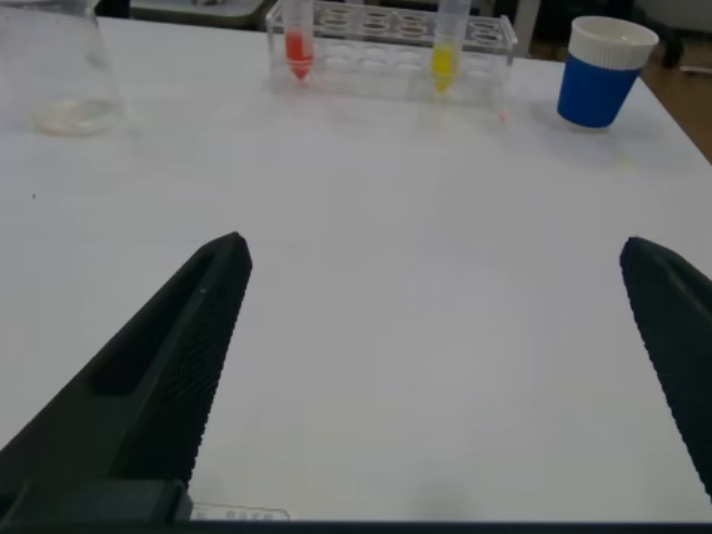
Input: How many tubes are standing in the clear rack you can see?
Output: There are two tubes in the rack.
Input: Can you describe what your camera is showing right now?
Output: Two dark gripper fingers are open over a white table, with a clear rack holding tubes of red and yellow contents, a blue and white cup, and a clear glass container towards the far side.
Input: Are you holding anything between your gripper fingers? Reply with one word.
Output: No
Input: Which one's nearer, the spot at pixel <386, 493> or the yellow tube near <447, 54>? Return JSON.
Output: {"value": "spot at pixel <386, 493>"}
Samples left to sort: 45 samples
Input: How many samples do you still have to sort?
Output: 45 samples
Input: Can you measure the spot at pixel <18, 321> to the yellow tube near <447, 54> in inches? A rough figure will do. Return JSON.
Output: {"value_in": 16}
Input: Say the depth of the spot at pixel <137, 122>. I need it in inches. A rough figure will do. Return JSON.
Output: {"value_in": 18}
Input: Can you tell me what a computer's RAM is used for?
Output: RAM temporarily holds the data and programs that a computer is currently using.
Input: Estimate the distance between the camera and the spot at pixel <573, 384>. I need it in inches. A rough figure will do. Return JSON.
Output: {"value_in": 10}
